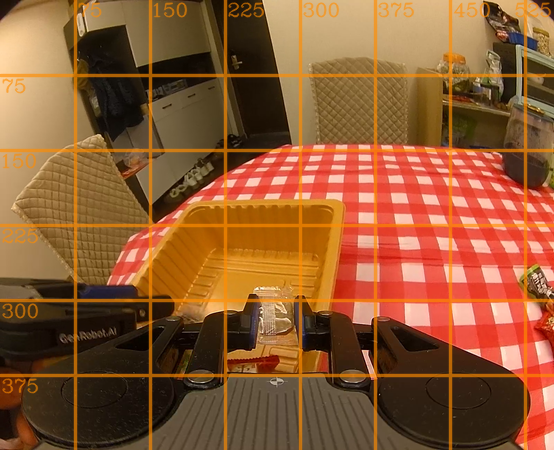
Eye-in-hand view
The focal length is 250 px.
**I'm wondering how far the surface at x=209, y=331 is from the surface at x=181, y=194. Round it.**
2.3 m

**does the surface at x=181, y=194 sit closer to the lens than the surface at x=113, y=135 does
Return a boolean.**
false

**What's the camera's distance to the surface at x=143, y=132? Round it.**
1.9 m

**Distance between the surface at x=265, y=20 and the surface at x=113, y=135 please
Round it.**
2.1 m

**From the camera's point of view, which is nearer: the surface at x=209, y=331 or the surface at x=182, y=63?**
the surface at x=209, y=331

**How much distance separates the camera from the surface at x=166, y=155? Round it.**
2.1 m

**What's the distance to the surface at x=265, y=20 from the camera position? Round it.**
2.1 m

